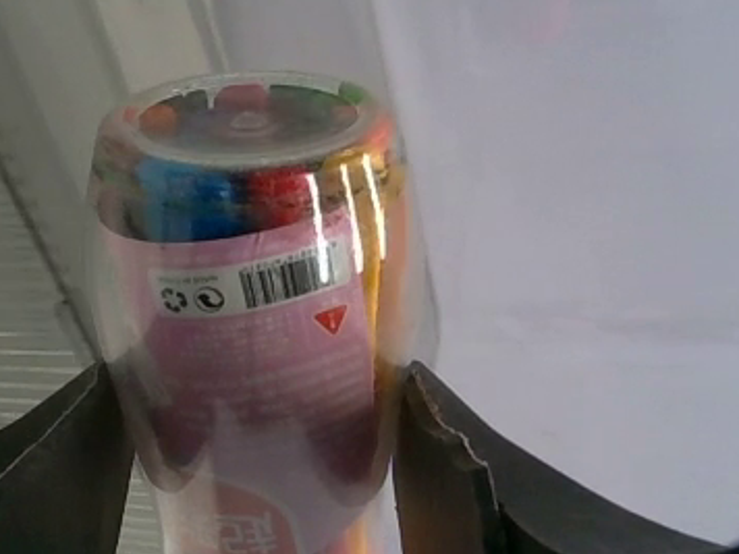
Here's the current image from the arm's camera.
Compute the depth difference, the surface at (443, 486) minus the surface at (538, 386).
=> -262 millimeters
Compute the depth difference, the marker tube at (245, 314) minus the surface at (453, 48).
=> -185 millimeters
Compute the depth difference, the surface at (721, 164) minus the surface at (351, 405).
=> 162 millimeters
